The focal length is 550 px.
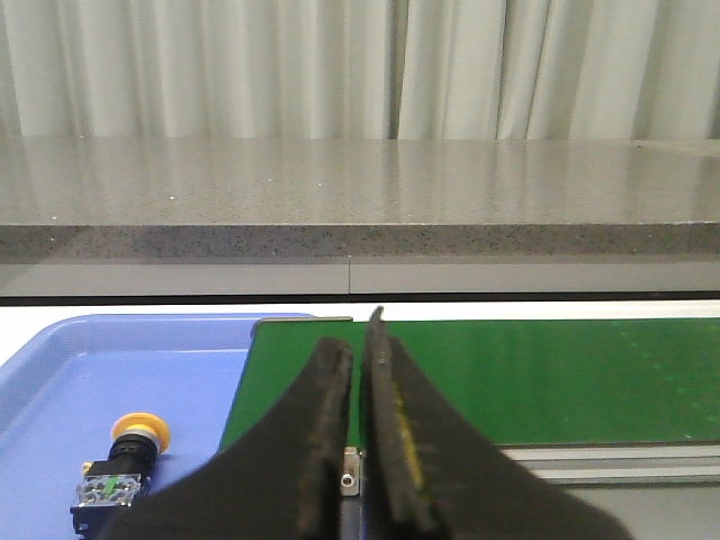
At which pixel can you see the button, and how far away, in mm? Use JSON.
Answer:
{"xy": [122, 465], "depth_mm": 348}

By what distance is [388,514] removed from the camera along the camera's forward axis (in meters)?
0.068

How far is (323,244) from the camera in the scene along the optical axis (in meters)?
0.607

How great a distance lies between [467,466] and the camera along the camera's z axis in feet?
0.219

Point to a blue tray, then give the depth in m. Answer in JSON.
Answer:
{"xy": [68, 370], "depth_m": 0.494}

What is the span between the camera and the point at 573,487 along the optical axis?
1.040 feet

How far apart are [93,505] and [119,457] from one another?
0.040 meters

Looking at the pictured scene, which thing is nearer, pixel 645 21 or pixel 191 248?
pixel 191 248

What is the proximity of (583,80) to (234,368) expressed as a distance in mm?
979

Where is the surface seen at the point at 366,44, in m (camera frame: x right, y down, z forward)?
(0.010, -0.395, 1.091)

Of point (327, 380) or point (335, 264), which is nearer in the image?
point (327, 380)

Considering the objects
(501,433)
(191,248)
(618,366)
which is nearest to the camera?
(501,433)

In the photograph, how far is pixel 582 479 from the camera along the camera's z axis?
0.313 meters

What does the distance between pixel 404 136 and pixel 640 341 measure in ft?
2.652

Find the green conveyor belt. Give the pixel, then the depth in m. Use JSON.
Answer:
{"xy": [529, 377], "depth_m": 0.368}

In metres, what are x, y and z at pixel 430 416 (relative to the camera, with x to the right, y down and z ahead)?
(0.010, 0.025, 0.080)

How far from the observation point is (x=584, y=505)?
0.200 ft

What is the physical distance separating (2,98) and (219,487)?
1.263m

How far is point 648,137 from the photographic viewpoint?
1217 mm

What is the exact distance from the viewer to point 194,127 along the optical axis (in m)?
1.134
